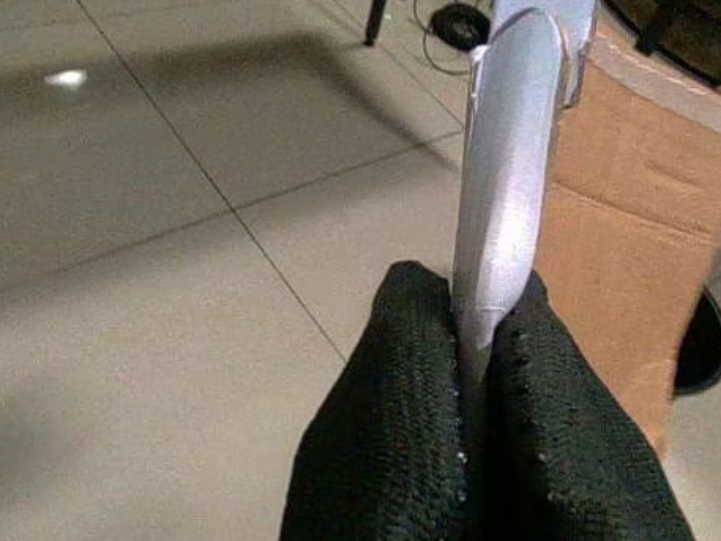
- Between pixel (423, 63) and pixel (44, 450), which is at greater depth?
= pixel (423, 63)
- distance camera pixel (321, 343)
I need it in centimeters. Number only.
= 93.1
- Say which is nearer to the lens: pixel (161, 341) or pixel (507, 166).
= pixel (507, 166)
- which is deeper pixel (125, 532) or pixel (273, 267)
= pixel (273, 267)
